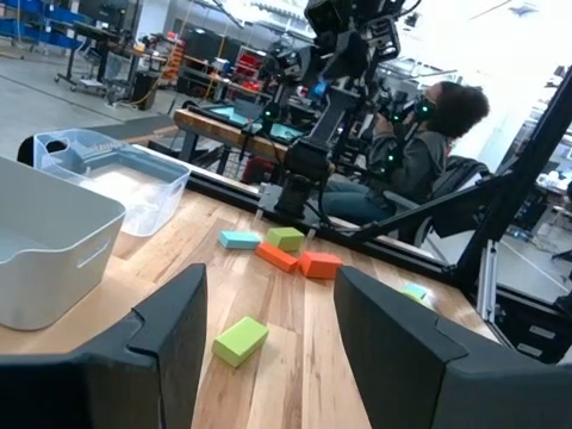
In this picture, the green block @ (237, 343) is left of the gripper or right?
Answer: left
which way in the cam pic up or down so the jaws face the green block @ (237, 343)
Answer: down
find the forward offset of the green block @ (237, 343) from the fingertips along the approach axis
Answer: roughly 195 millimetres
